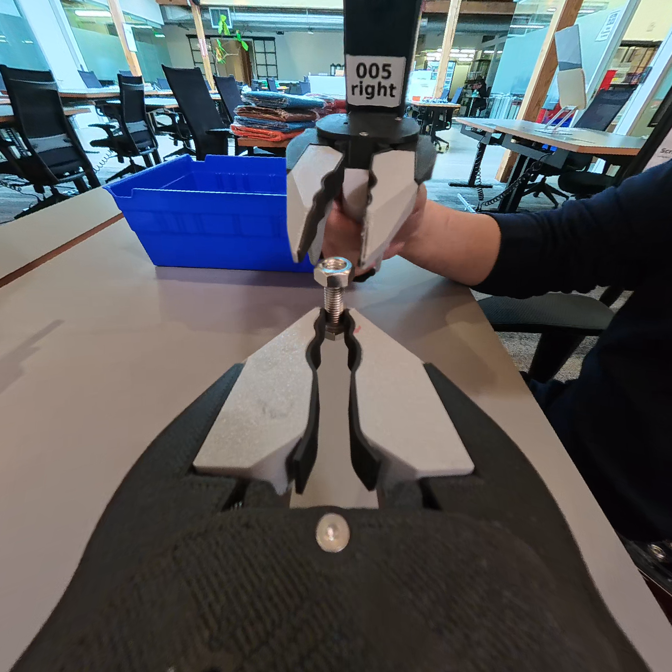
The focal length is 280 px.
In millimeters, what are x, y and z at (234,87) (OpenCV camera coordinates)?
(-889, -2171, 2465)

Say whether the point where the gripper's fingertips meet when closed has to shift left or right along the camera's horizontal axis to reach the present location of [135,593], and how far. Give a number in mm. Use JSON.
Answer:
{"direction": "left", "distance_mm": 30}

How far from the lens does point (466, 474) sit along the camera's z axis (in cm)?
6.3

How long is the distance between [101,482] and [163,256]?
0.293m

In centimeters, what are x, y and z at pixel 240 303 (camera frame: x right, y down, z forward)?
(-11.2, -3.8, 33.0)

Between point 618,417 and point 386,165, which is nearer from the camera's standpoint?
point 386,165

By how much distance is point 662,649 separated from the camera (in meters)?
0.131

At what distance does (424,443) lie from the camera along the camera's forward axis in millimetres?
69

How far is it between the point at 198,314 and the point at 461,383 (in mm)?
278

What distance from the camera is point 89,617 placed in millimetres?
43

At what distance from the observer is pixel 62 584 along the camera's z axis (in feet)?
0.470

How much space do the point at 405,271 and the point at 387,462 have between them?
0.361 metres

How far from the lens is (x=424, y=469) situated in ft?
0.210

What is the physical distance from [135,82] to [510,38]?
19.207ft

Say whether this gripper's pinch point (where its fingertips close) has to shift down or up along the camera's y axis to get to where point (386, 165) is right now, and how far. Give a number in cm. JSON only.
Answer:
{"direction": "up", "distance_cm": 8.5}

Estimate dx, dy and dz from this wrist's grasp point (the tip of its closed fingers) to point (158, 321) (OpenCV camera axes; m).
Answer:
(-0.191, -0.001, 0.150)

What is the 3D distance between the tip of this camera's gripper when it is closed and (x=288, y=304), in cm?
18.9

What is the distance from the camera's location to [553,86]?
3567 millimetres

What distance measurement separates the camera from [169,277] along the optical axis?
37.2cm

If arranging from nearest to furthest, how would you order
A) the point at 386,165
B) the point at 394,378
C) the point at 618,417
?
the point at 394,378 < the point at 386,165 < the point at 618,417

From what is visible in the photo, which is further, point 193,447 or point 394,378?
point 394,378

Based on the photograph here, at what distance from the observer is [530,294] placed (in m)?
0.347

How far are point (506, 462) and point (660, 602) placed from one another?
0.316 meters

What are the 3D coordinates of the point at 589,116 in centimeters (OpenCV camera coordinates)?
(242.8, -209.7, 269.6)

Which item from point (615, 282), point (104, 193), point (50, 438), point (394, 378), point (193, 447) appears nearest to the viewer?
point (193, 447)

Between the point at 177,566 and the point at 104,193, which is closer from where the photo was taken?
the point at 177,566

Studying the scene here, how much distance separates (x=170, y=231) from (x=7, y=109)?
3.268 meters
